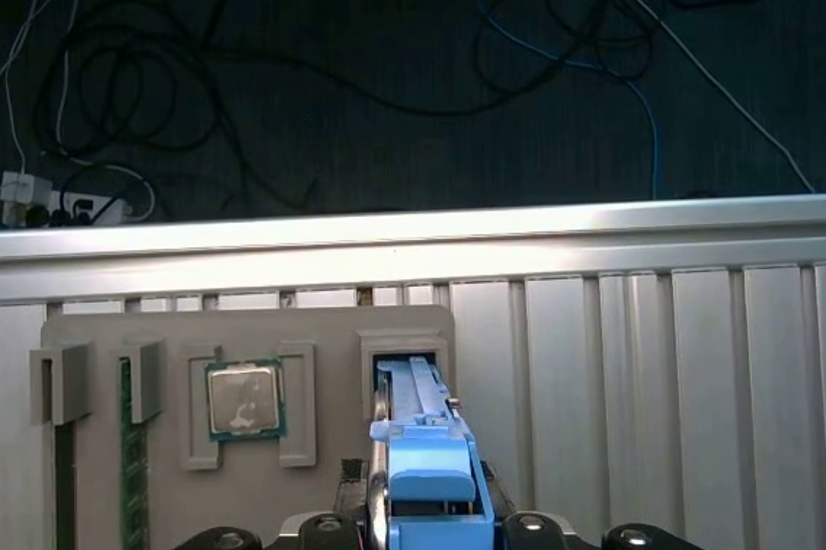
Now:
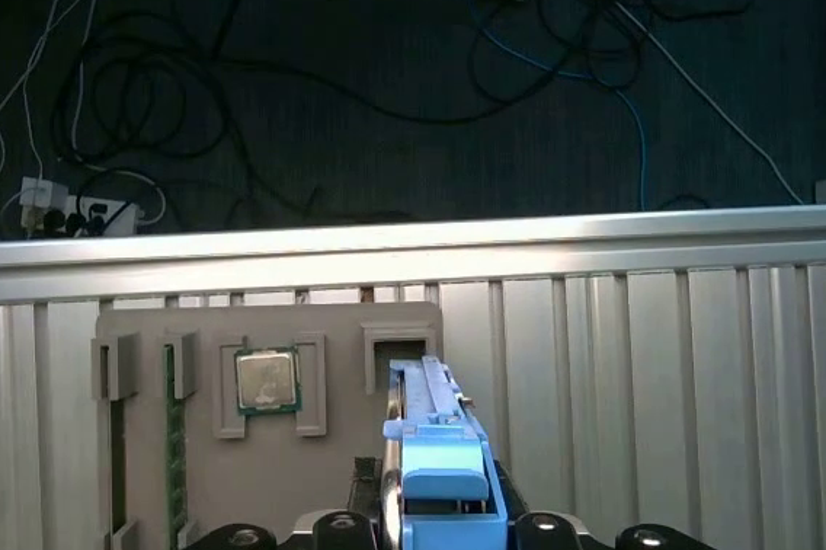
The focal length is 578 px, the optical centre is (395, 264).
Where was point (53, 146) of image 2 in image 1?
[36, 139]
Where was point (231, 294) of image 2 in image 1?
[204, 296]
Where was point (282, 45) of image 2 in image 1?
[277, 34]
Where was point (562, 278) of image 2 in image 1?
[594, 277]
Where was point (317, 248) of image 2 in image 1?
[306, 241]
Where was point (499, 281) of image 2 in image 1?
[521, 281]
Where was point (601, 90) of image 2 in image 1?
[611, 81]
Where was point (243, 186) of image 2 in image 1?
[236, 181]
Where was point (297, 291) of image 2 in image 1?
[282, 293]
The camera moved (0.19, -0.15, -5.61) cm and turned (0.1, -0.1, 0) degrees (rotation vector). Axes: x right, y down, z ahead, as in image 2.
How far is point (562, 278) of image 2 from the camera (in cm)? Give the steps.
Match in image 1: (594, 277)
Lens distortion: small
Corrected for the turn = (594, 277) rotated by (-0.1, 0.1, 0) degrees = (595, 278)
Disparity in x = 595 - 562 = 33 px
Pixels from centre = 595 - 395 = 200 px
Depth = (focal length · move right - pixels from centre · move ahead) / disparity = (578 · 0.19 - 200 · (-5.61)) / 33 = (109.82 - (-1122)) / 33 = 1231.82 / 33 = 37.3 cm
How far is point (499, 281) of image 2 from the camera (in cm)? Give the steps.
Match in image 1: (521, 281)
Lens distortion: small
Corrected for the turn = (521, 281) rotated by (-0.1, 0.1, 0) degrees = (522, 282)
Disparity in x = 522 - 499 = 23 px
Pixels from centre = 522 - 395 = 127 px
Depth = (focal length · move right - pixels from centre · move ahead) / disparity = (578 · 0.19 - 127 · (-5.61)) / 23 = (109.82 - (-712.47)) / 23 = 822.29 / 23 = 35.8 cm
